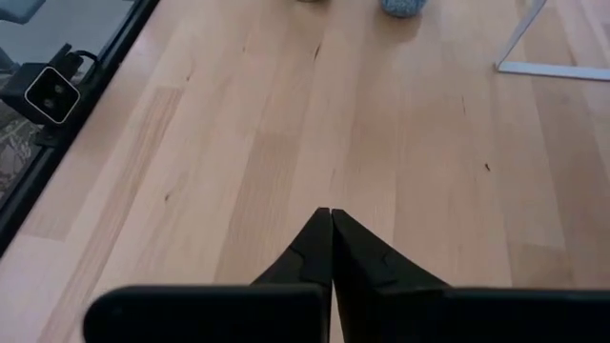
Is point <163, 131> out past 40 centimeters from the camera?
A: No
B: Yes
Answer:
A
distance from camera to point <282, 165>?
A: 30 centimeters
B: 14 centimeters
Answer:
A
Who is nearer to the camera, point <221, 131> or point <146, 274>?
A: point <221, 131>
B: point <146, 274>
Answer:
B
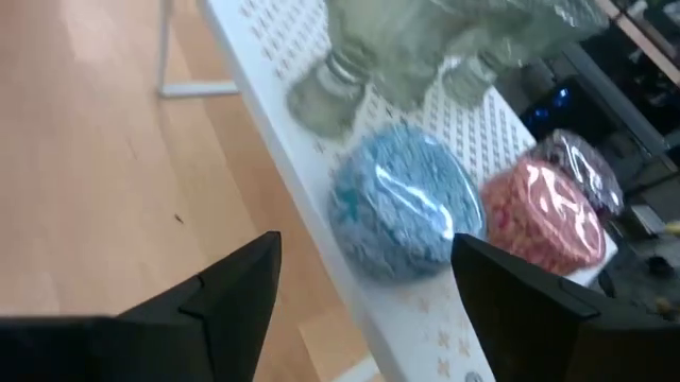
Is point <115, 18> out past 17 centimeters from the camera?
A: Yes
B: No
Answer:
A
distance from camera to point <379, 237>?
A: 24 centimeters
B: 13 centimeters
Answer:
B
Who is nearer to the camera, point <243, 23> or point <315, 287>?
A: point <315, 287>
B: point <243, 23>
Answer:
B
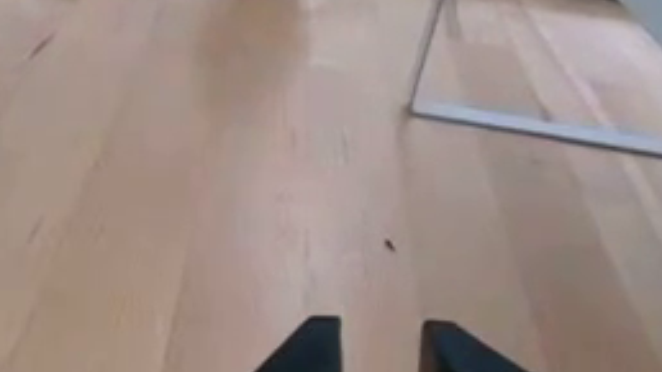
Is point <288, 188> out past 20 centimeters from the camera?
A: Yes
B: No
Answer:
A
distance from camera to point <658, 201>?
A: 192 centimeters
B: 117 centimeters
C: 72 centimeters
D: 44 centimeters
Answer:
D
Who is nearer to the camera, point <458, 3> or point <293, 101>?
A: point <458, 3>
B: point <293, 101>
Answer:
B
